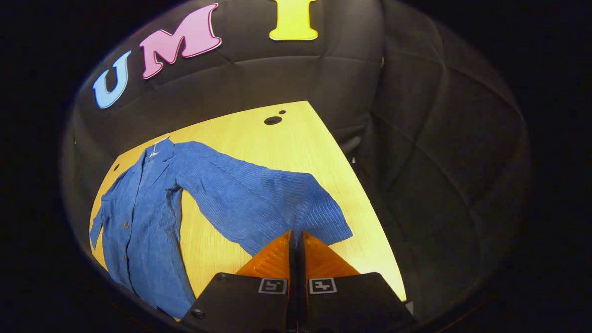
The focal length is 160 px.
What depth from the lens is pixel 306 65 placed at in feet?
1.450

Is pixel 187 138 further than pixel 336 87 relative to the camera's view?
No

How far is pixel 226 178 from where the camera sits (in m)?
0.279

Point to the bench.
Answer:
(291, 140)

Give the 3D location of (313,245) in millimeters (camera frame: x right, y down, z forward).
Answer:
(15, 75, 117)

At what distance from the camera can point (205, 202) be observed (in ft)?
0.795

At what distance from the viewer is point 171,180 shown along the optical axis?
11.30 inches

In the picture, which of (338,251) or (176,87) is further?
(176,87)

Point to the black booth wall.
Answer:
(420, 140)

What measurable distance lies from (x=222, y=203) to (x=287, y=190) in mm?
113

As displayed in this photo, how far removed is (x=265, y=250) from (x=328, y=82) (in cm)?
60.6

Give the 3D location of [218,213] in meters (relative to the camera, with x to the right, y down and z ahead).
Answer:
(-0.126, 0.086, 0.227)

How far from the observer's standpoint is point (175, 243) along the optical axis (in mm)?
183

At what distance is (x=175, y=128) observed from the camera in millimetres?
533

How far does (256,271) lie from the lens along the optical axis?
0.080m

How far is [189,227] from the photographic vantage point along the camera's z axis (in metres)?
0.216

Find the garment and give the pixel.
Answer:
[142,224]

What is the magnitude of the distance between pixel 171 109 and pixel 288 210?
63.8 centimetres

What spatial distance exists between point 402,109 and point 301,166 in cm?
48.1

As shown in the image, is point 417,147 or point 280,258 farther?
point 417,147
